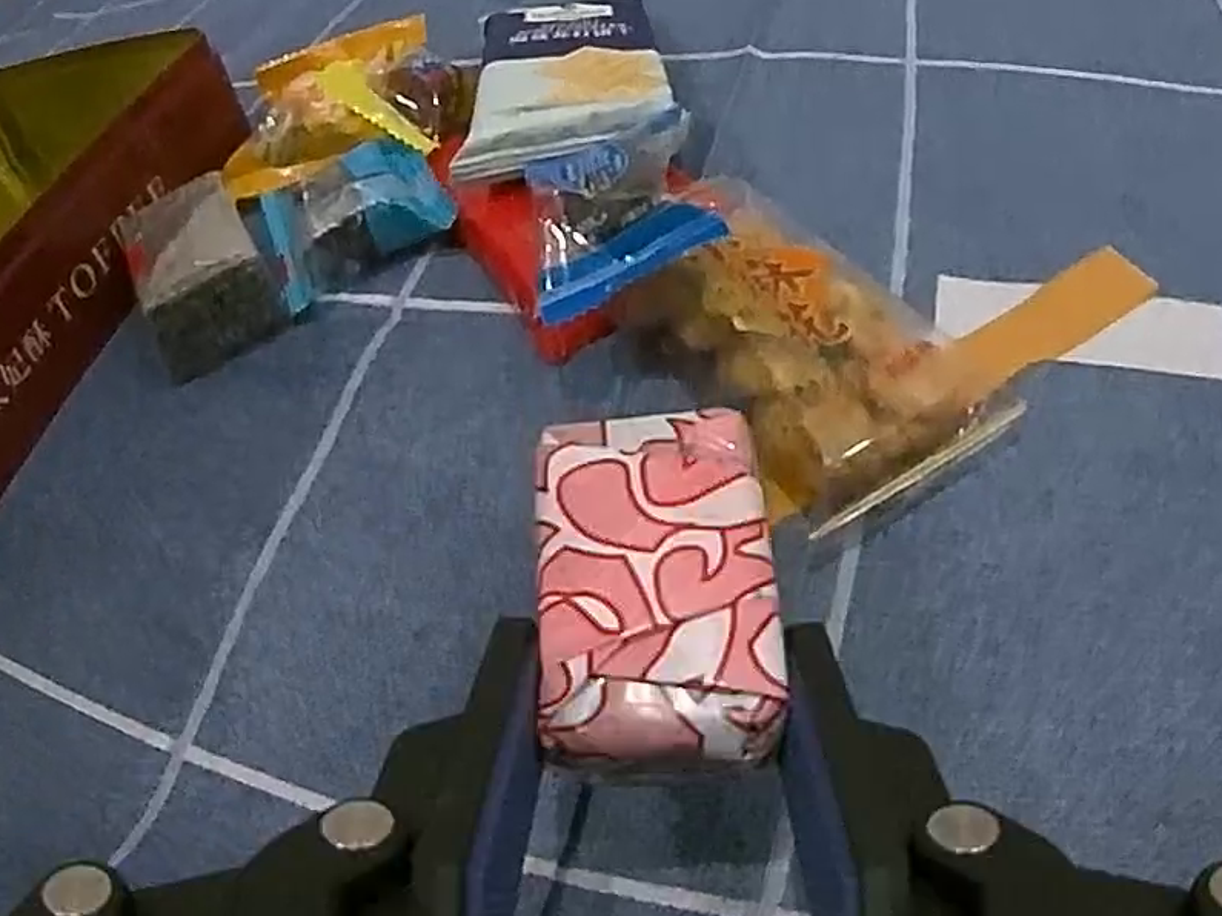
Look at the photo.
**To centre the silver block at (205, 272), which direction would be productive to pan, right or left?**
Left.

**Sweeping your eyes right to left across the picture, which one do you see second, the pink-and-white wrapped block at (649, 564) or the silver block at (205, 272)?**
The silver block.

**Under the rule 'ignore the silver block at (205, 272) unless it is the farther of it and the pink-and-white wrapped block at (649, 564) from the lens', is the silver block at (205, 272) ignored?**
No.

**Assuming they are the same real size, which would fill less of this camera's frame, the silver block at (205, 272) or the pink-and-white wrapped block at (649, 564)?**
The silver block.

